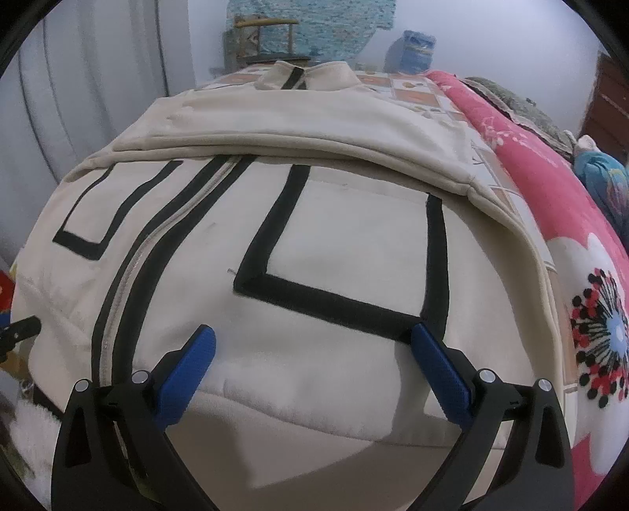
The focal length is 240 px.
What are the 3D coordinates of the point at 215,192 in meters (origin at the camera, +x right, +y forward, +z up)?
(-0.074, 0.170, 0.052)

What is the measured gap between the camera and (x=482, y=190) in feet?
0.500

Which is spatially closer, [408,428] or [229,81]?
[408,428]

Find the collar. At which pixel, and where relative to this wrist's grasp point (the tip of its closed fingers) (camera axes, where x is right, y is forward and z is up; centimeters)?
(311, 77), offset (-0.3, 16.8, 32.0)

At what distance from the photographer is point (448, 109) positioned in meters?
0.360

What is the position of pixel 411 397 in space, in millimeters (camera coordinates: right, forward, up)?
(46, 92, -64)

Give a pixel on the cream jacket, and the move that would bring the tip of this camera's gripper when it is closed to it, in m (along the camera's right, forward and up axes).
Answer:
(346,244), offset (0.018, 0.008, 0.045)

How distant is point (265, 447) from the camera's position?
79 mm

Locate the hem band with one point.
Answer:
(314, 462)

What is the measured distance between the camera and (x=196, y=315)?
0.110 meters

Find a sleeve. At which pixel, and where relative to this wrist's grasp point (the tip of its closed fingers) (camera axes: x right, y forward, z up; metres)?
[299,138], offset (-0.012, 0.046, 0.133)

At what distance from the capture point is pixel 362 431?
84 millimetres

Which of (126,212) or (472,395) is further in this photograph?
(126,212)

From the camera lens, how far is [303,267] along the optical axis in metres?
0.127

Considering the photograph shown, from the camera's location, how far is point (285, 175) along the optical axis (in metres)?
0.181

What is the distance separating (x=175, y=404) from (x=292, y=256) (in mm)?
92

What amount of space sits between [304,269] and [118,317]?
11.3cm

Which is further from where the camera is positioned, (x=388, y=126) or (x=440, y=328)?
(x=388, y=126)

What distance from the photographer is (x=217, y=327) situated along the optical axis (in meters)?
0.109

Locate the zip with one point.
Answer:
(124, 283)

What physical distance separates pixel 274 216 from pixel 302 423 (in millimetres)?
120

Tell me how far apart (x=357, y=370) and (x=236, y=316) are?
0.205 ft
